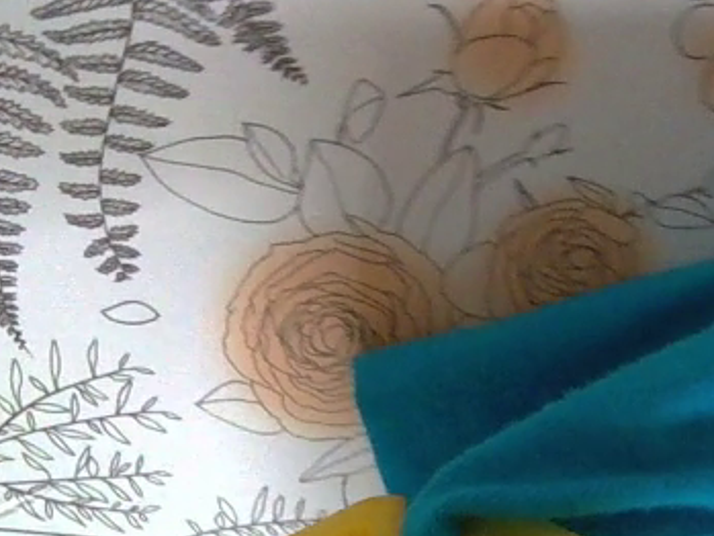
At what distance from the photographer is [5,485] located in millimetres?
154

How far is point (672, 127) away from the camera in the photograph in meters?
0.13

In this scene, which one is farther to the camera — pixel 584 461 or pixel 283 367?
pixel 283 367

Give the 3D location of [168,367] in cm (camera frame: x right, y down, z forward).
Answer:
(-3.3, 1.8, 14.5)

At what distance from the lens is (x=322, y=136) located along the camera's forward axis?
12.9cm

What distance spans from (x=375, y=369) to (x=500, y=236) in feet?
0.10

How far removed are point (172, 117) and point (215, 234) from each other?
0.067 feet

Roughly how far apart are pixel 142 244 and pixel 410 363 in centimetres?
4.9

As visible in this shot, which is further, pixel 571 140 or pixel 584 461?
pixel 571 140

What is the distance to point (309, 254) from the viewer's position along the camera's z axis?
13.7 centimetres

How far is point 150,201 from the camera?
0.13 metres

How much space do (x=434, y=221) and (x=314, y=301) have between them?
0.083ft

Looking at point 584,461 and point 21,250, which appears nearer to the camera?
point 584,461

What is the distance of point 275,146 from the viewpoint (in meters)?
0.13

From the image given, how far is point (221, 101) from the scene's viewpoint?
127 mm

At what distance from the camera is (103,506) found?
156mm

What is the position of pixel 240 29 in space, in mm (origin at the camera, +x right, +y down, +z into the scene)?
(-18, -37, 123)

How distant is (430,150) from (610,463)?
0.184 ft

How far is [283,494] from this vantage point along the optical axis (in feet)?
0.51

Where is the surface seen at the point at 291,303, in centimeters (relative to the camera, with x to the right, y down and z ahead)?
(-1.1, 0.6, 14.0)
